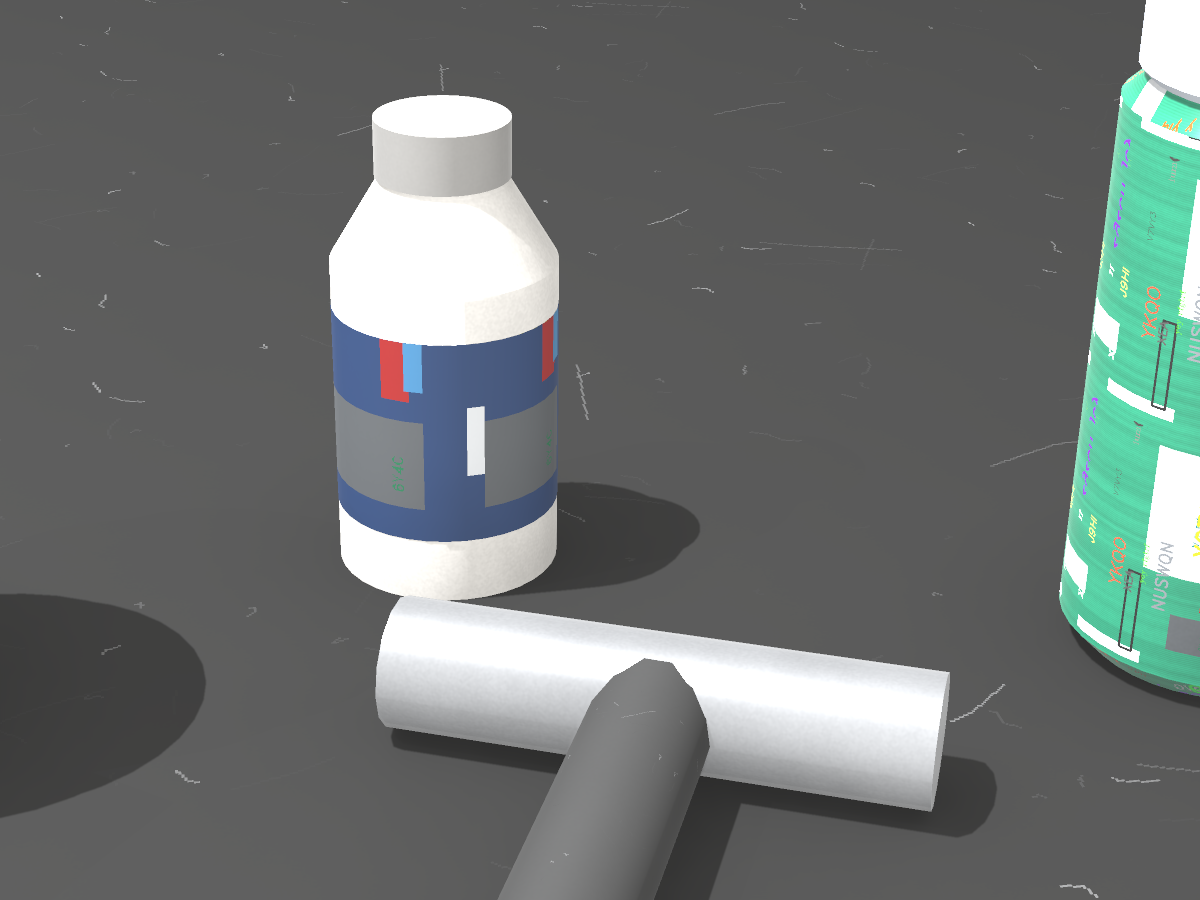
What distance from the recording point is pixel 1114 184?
443mm

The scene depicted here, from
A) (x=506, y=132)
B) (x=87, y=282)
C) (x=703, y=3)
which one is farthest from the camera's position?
(x=703, y=3)

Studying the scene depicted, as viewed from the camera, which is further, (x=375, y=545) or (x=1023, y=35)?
(x=1023, y=35)

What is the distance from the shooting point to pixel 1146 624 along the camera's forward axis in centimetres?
45.9

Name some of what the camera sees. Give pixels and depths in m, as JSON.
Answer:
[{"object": "hammer", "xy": [652, 728], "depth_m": 0.407}]

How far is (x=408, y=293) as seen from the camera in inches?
18.36

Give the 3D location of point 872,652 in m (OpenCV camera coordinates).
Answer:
(0.059, 0.044, 0.480)

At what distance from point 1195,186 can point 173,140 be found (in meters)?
0.457

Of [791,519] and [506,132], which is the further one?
[791,519]

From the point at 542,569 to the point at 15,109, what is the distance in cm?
39.8

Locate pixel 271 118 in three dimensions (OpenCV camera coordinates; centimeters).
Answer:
(-12.1, -12.2, 81.2)

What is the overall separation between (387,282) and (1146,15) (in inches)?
6.43

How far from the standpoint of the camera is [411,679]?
17.11 inches

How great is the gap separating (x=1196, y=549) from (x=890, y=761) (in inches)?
3.25

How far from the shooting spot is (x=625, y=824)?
382mm

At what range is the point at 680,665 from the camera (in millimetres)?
426

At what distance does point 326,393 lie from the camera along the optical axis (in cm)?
59.6

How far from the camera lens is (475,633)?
17.15 inches
